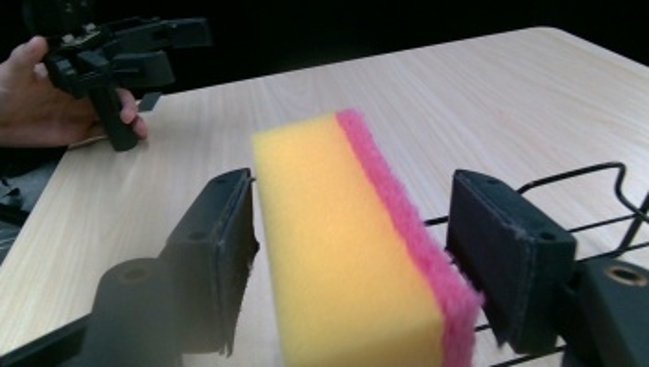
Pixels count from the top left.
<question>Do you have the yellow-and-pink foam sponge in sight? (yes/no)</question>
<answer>yes</answer>
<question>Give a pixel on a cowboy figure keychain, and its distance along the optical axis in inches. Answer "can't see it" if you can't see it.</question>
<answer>can't see it</answer>
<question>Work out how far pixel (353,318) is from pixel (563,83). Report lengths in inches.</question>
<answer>Estimated: 16.6 inches.</answer>
